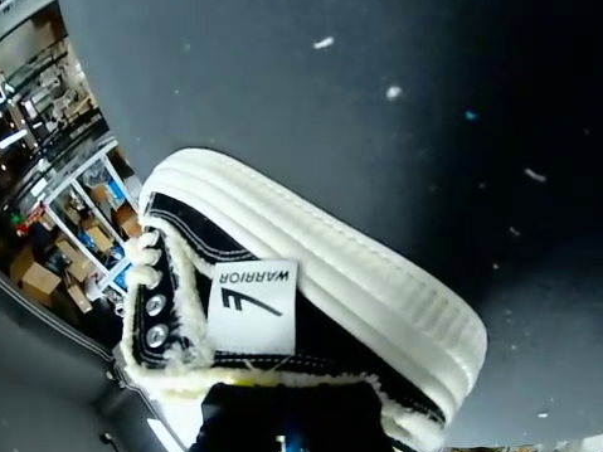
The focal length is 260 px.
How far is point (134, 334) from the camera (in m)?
0.10
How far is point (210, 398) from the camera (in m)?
0.07
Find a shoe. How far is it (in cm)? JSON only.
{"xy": [378, 324], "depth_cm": 8.4}
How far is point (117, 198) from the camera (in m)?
2.27
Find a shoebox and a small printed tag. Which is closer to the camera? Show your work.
Shoebox: pixel (126, 220), depth ≈ 242.4 cm
Small printed tag: pixel (252, 296), depth ≈ 9.6 cm
Compare the depths: 9.6 < 242.4
Closer to the camera: small printed tag
